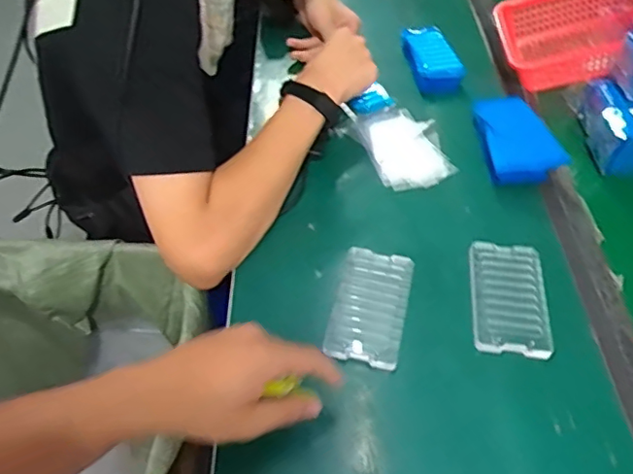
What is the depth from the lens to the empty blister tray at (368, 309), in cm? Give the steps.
Edge pixels: (394, 255), (372, 367)
Actual span across the view: about 11.0 cm
Apparent span = sqrt((394 - 372)^2 + (367 - 255)^2) = 114 px
Focal length: about 570 px
Distance = focal length * actual span / apparent span = 570 * 11.0 / 114 = 55.0 cm
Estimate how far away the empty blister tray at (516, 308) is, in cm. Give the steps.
Edge pixels: (507, 245), (514, 353)
Actual span across the view: about 10.5 cm
Apparent span = sqrt((514 - 507)^2 + (353 - 245)^2) = 108 px
Distance = focal length * actual span / apparent span = 570 * 10.5 / 108 = 55.4 cm
